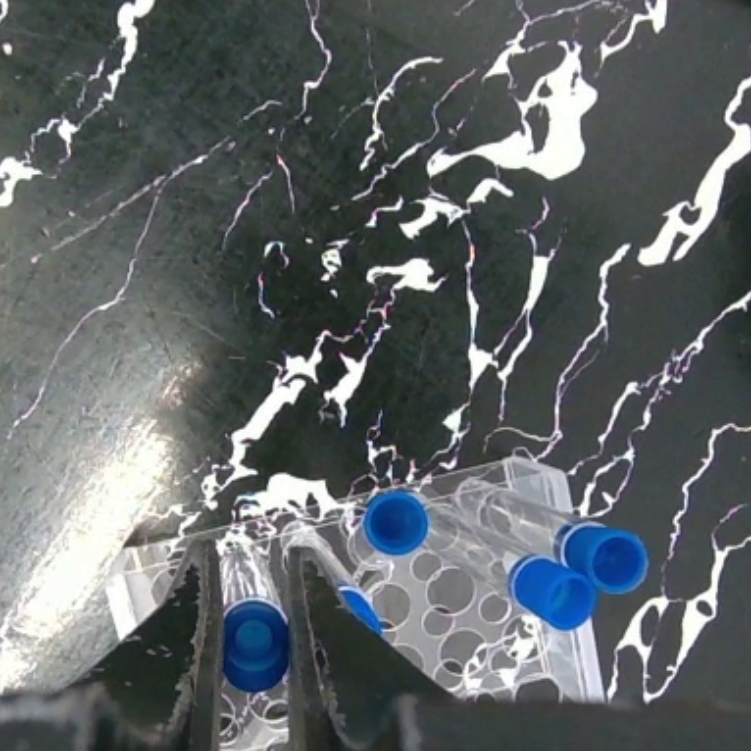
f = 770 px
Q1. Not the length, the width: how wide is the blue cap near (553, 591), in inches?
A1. 0.4 inches

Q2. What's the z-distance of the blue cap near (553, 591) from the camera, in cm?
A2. 15.9 centimeters

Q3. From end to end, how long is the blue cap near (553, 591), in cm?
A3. 1.8 centimeters

